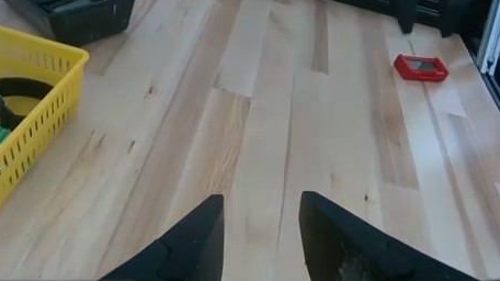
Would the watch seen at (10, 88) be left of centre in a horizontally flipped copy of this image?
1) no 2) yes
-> 1)
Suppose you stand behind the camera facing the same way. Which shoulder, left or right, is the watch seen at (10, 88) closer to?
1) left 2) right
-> 1)
